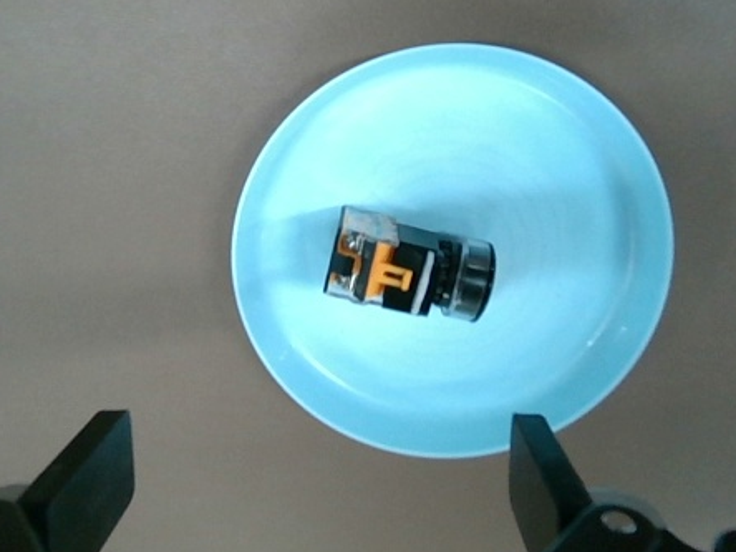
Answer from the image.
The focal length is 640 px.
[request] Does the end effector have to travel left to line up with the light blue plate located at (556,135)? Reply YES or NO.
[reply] NO
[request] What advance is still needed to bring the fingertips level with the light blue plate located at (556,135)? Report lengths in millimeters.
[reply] 110 mm
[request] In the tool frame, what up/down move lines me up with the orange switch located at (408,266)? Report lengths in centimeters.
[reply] up by 3.1 cm
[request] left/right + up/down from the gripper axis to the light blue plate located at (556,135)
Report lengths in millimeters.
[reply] right by 91 mm / up by 82 mm
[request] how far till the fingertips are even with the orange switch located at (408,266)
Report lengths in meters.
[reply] 0.092 m
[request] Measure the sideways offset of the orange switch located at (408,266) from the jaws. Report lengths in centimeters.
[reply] right by 2.9 cm
